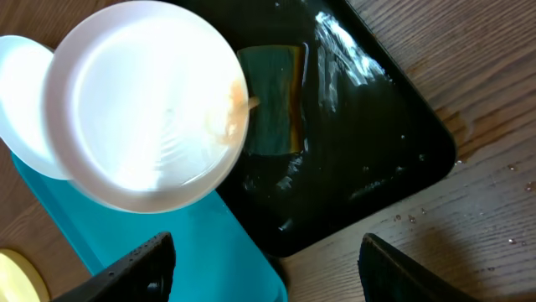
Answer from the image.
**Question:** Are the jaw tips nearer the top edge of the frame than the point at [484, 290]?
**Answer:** Yes.

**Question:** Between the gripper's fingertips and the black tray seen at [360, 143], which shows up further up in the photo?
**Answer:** The black tray seen at [360, 143].

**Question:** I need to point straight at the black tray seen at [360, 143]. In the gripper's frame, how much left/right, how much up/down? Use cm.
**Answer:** Right 8.3cm, down 2.2cm.

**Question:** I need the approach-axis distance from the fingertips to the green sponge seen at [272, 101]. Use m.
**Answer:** Roughly 0.158m.

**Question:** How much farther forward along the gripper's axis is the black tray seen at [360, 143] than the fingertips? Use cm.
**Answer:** Roughly 14.8cm.

